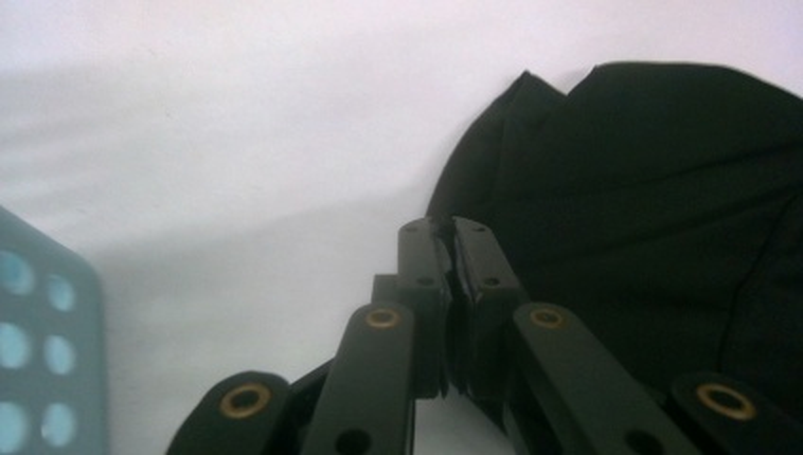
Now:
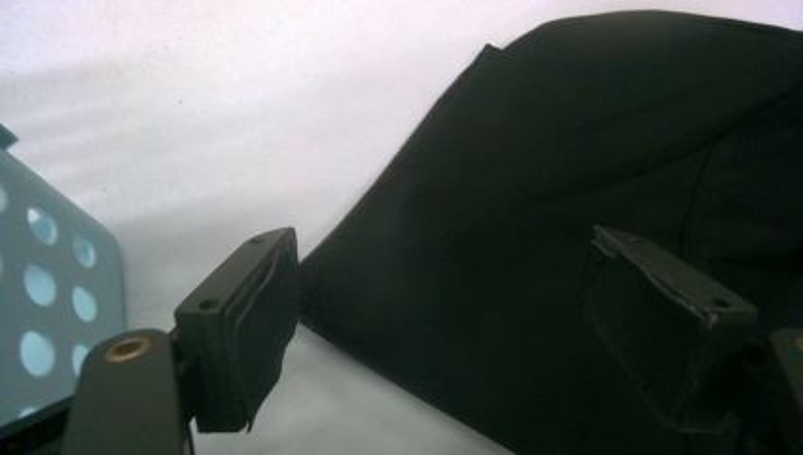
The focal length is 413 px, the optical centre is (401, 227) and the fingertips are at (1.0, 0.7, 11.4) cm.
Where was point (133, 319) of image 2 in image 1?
[112, 359]
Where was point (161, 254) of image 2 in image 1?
[146, 287]
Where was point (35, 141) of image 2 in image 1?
[4, 152]
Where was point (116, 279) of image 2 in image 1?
[94, 317]
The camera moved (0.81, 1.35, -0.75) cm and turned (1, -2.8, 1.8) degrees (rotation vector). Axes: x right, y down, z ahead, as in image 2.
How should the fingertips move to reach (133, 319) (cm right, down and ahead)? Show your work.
In image 1: (112, 359)
Lens distortion: small
With the camera's turn undone = (112, 359) rotated by (-1, 2.8, -1.8) degrees = (144, 371)
Shift in y = 371 − 319 = 52 px
Pixels from centre = 371 − 227 = 144 px
Depth = (focal length × move down − pixels from centre × move ahead) / shift = (413 × 1.35 − 144 × (-0.75)) / 52 = (557.55 − (-108)) / 52 = 665.55 / 52 = 12.8 cm
Right of the camera = (x − centre x) × depth / focal length = (133 − 401) × 12.8 / 413 = -8.3 cm
Down from the camera = (y − centre y) × depth / focal length = (319 − 227) × 12.8 / 413 = 2.9 cm
From the fingertips = (right, down, depth) − fingertips = (-8.3, 2.9, 12.8) − (1.0, 0.7, 11.4) = (-9.3, 2.2, 1.4) cm
If I closed now, would that point be between the fingertips? no
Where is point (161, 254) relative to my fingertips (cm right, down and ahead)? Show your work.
In image 1: (146, 287)
Lens distortion: small
With the camera's turn undone = (146, 287) rotated by (-1, 2.8, -1.8) degrees = (174, 300)
Shift in y = 300 − 254 = 46 px
Pixels from centre = 300 − 227 = 73 px
Depth = (focal length × move down − pixels from centre × move ahead) / shift = (413 × 1.35 − 73 × (-0.75)) / 46 = (557.55 − (-54.75)) / 46 = 612.3 / 46 = 13.3 cm
Right of the camera = (x − centre x) × depth / focal length = (161 − 401) × 13.3 / 413 = -7.7 cm
Down from the camera = (y − centre y) × depth / focal length = (254 − 227) × 13.3 / 413 = 0.9 cm
From the fingertips = (right, down, depth) − fingertips = (-7.7, 0.9, 13.3) − (1.0, 0.7, 11.4) = (-8.7, 0.2, 1.9) cm
If I closed now, would that point be between the fingertips? no
